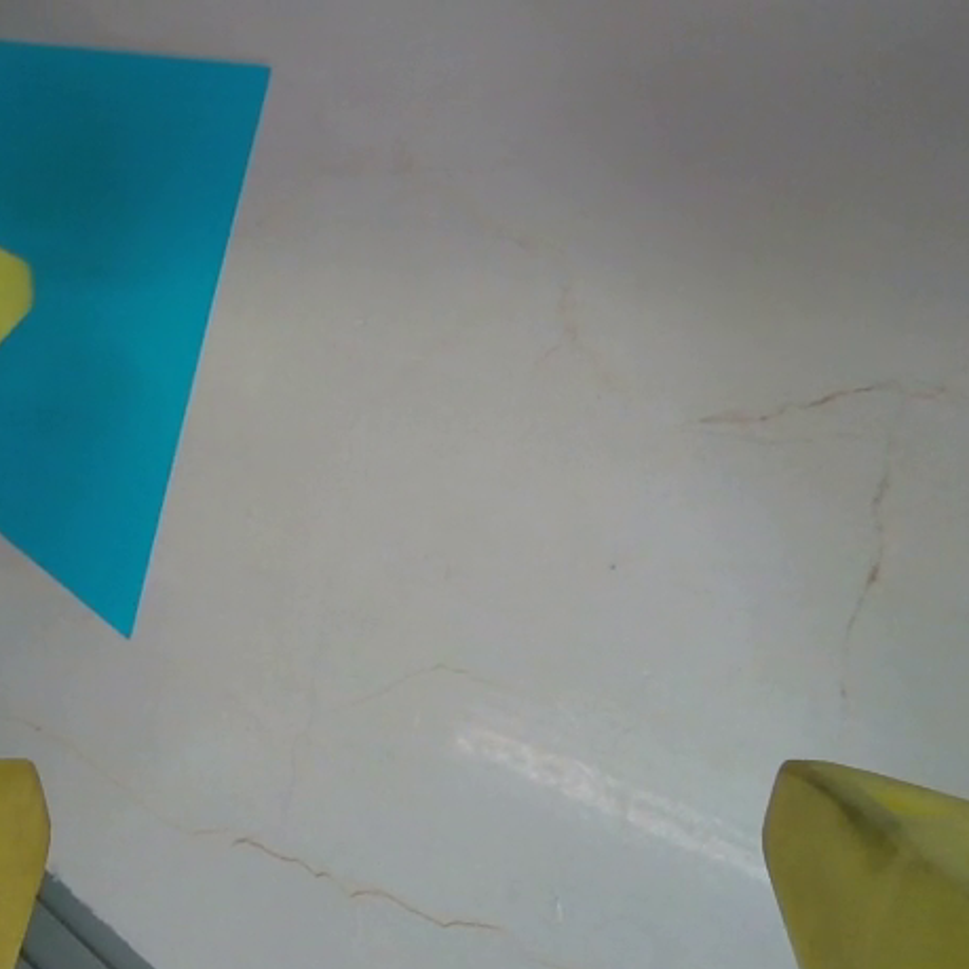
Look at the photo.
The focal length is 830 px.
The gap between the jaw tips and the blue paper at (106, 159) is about 29 centimeters.
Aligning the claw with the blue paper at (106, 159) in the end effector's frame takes 11 centimeters to the left and 5 centimeters up.
